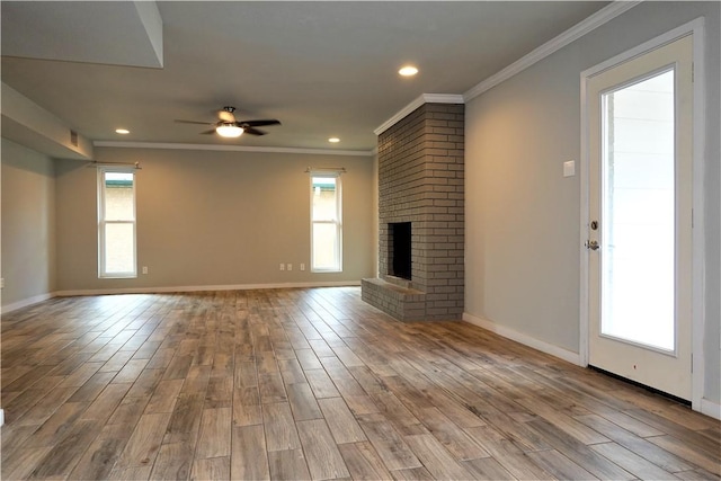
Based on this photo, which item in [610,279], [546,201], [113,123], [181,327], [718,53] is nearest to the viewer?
[718,53]

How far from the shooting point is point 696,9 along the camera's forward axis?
99.1 inches

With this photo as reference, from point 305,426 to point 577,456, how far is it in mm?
1281

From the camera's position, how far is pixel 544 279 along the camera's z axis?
3812 mm

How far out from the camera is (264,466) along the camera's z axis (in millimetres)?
1932

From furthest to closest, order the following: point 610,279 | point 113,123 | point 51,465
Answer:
point 113,123, point 610,279, point 51,465

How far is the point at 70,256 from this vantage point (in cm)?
762

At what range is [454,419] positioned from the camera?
242 centimetres

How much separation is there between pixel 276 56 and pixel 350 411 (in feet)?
9.74

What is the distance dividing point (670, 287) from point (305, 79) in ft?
11.7

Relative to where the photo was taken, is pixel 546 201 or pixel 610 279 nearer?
pixel 610 279

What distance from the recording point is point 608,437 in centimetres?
219

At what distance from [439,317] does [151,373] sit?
3.07 meters

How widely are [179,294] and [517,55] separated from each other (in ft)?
20.2

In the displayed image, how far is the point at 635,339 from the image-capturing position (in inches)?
115

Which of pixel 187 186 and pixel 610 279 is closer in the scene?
pixel 610 279

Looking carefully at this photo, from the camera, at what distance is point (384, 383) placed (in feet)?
9.92

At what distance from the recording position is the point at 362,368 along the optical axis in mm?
3357

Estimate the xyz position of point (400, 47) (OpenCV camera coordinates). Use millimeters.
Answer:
(330, -1589, 3758)

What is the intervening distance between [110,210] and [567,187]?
737 centimetres

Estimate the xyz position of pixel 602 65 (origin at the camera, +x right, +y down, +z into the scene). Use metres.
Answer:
(1.68, -1.21, 3.17)

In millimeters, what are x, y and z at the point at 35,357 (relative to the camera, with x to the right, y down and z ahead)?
(-2646, 954, 3709)

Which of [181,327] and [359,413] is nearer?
[359,413]
